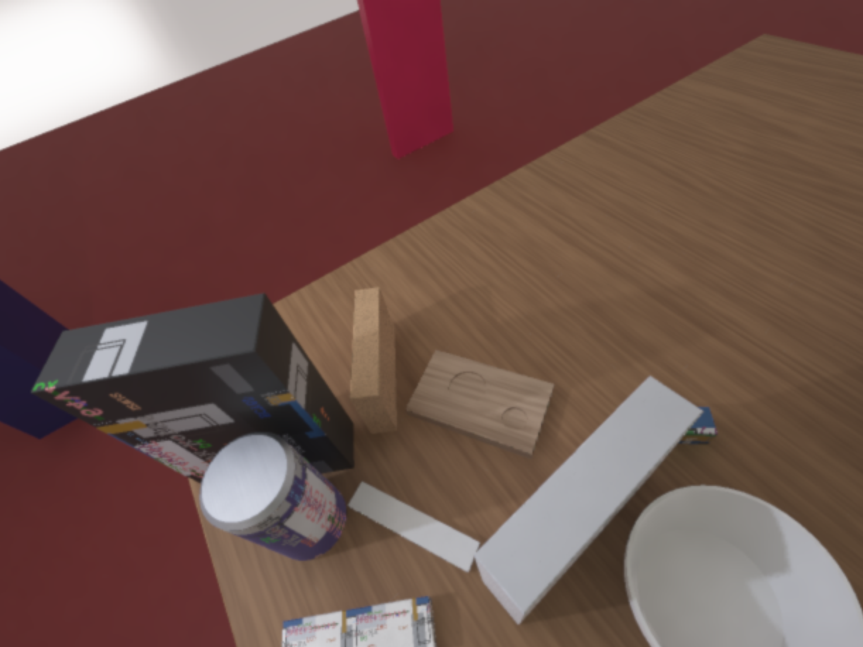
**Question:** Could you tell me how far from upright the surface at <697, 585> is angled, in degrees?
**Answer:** 90

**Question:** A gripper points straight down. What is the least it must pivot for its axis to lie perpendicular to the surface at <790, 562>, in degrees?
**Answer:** 70

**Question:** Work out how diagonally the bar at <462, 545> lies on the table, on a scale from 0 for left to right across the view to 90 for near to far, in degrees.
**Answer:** 27

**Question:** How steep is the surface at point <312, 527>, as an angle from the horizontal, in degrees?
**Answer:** 90

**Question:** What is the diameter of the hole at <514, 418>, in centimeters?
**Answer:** 2.4

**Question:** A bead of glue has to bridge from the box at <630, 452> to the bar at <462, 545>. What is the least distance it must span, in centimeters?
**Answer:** 1.3

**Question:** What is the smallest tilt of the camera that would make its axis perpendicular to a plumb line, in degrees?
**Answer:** 51

